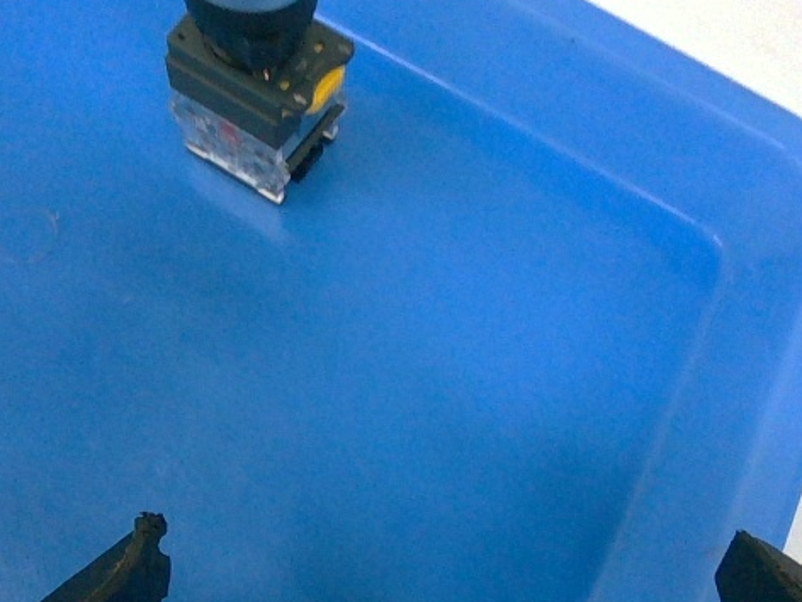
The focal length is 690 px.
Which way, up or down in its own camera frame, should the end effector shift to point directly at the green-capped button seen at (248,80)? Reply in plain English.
Go up.
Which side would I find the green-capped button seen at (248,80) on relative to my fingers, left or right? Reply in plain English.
Left!
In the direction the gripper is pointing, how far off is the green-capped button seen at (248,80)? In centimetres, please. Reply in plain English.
The green-capped button seen at (248,80) is 9.0 centimetres ahead.
